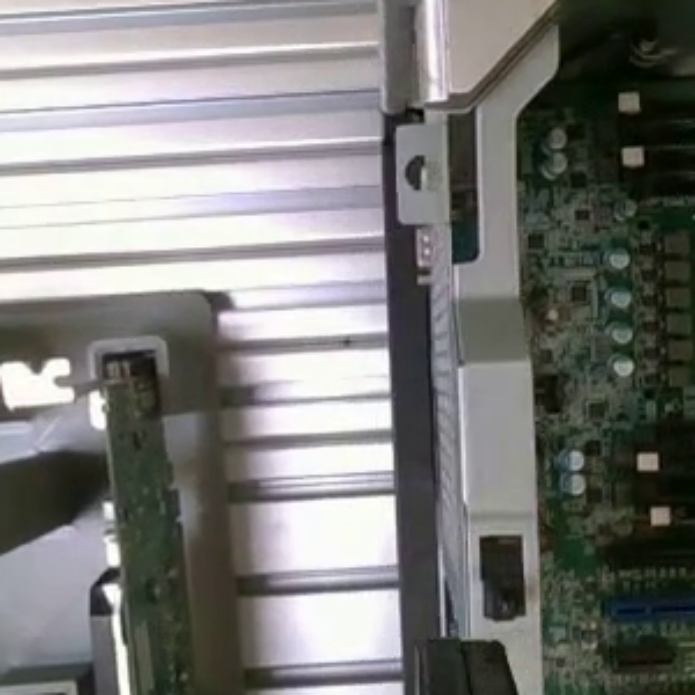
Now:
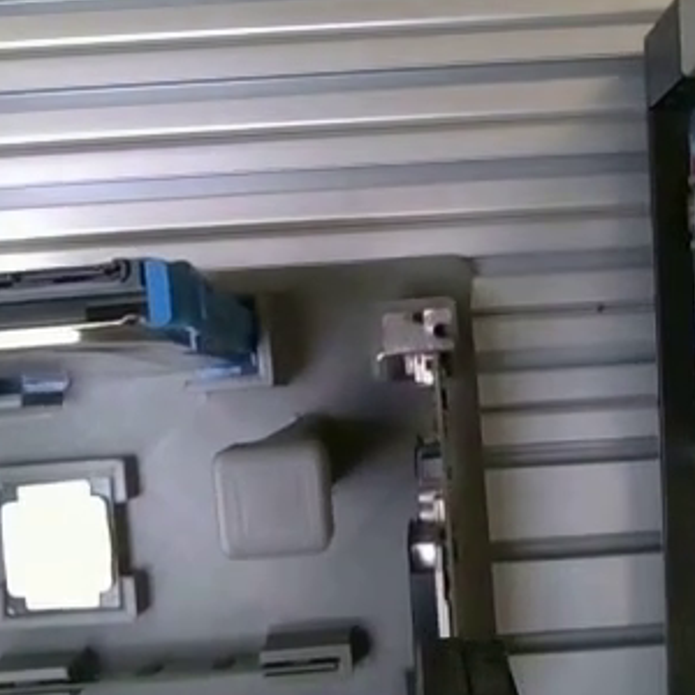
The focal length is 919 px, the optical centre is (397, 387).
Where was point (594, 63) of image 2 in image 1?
[341, 97]
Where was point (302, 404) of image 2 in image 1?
[38, 440]
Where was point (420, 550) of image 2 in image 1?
[105, 591]
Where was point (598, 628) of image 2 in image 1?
[345, 664]
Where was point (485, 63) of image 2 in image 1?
[229, 97]
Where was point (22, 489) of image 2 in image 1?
out of view
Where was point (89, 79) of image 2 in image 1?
out of view
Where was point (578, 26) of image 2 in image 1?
[321, 60]
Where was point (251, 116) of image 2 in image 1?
out of view
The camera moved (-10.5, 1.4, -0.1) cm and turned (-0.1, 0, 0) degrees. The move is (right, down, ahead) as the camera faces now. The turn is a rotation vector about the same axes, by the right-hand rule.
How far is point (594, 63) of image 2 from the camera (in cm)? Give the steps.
In image 1: (341, 97)
Lens distortion: small
Without the rotation = (341, 97) rotated by (0.1, 0, 0) degrees = (341, 95)
Disparity in x = 341 - 594 = -253 px
Pixels from centre = 341 - 397 = -56 px
Depth = (focal length * move right - pixels from centre * move ahead) / disparity = (919 * (-10.5) - (-56) * (-0.1)) / (-253) = (-9649.5 - 5.6) / (-253) = -9655.1 / (-253) = 38.2 cm
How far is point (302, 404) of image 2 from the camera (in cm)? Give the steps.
In image 1: (38, 440)
Lens distortion: small
Without the rotation = (38, 440) rotated by (0.1, 0, 0) degrees = (38, 438)
Disparity in x = 38 - 302 = -264 px
Pixels from centre = 38 - 397 = -359 px
Depth = (focal length * move right - pixels from centre * move ahead) / disparity = (919 * (-10.5) - (-359) * (-0.1)) / (-264) = (-9649.5 - 35.9) / (-264) = -9685.4 / (-264) = 36.7 cm
